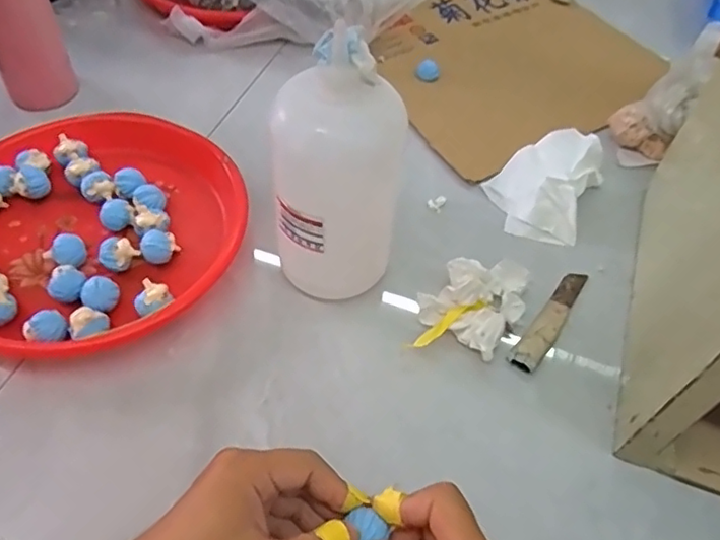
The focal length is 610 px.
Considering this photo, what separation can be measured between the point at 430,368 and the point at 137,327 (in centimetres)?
21.8

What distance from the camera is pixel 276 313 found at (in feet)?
1.616

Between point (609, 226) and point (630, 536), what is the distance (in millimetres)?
285

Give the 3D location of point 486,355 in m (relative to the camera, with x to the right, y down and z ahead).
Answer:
(0.097, 0.065, 0.463)

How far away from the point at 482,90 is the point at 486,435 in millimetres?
410

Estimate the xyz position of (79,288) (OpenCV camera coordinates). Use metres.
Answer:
(-0.216, 0.014, 0.467)

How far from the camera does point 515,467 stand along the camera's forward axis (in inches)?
16.65

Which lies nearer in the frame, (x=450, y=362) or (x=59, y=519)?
(x=59, y=519)

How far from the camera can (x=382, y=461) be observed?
425 mm

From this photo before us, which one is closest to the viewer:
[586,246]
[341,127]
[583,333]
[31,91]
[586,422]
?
[341,127]

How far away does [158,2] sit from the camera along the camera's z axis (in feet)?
2.276

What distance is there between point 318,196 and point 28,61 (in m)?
0.373

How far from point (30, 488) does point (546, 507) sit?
1.111 ft

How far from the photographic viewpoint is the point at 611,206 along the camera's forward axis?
1.941 feet

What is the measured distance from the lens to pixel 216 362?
458 mm

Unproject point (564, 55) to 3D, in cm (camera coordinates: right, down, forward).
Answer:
(24.2, -25.4, 72.0)

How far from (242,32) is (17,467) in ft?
1.646

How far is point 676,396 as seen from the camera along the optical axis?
358 mm

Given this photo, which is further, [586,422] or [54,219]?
[54,219]

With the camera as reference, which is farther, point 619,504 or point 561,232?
point 561,232

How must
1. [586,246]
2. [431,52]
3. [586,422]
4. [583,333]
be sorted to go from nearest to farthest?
[586,422] < [583,333] < [586,246] < [431,52]

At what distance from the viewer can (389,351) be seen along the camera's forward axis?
471 millimetres

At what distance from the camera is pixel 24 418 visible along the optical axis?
425 millimetres
